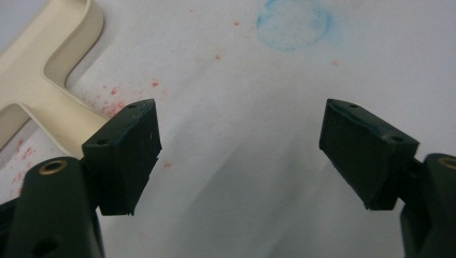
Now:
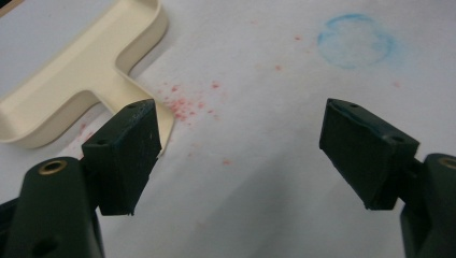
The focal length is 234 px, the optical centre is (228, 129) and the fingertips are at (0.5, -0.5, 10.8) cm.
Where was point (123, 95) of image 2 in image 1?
[54, 107]
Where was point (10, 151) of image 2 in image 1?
out of view
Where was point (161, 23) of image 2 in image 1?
[96, 19]
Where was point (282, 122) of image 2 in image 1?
[222, 115]
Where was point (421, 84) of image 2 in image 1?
[359, 60]
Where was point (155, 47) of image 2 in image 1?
[93, 48]
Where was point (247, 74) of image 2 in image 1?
[187, 68]
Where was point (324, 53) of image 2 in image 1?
[263, 36]
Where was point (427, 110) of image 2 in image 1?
[365, 87]
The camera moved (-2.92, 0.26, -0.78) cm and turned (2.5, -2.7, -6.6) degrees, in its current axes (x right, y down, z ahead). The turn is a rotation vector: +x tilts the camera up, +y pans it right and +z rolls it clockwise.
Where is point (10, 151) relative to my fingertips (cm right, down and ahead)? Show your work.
In image 1: out of view, so can't triangulate
Depth ~ 19.2 cm
Right of the camera ~ -18.1 cm
Down from the camera ~ 1.8 cm
From the fingertips = (right, down, depth) - fingertips = (-18.1, 1.8, 19.2) - (0.5, -0.5, 10.8) = (-18.6, 2.3, 8.4) cm
Is that point where the fingertips would close? no
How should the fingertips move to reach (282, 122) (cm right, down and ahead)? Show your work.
In image 1: (222, 115)
Lens distortion: small
With the camera's turn undone = (222, 115) rotated by (-2.5, 2.7, 6.6) degrees = (234, 125)
Parallax in x = 234 - 282 = -48 px
Pixels from centre = 234 - 228 = 6 px
Depth = (focal length * move right - pixels from centre * move ahead) / parallax = (234 * (-2.92) - 6 * (-0.78)) / (-48) = (-683.28 - (-4.68)) / (-48) = -678.6 / (-48) = 14.1 cm
Right of the camera = (x - centre x) * depth / focal length = (282 - 228) * 14.1 / 234 = 3.3 cm
Down from the camera = (y - centre y) * depth / focal length = (122 - 129) * 14.1 / 234 = -0.4 cm
From the fingertips = (right, down, depth) - fingertips = (3.3, -0.4, 14.1) - (0.5, -0.5, 10.8) = (2.8, 0.1, 3.3) cm
Is that point where the fingertips would close? no
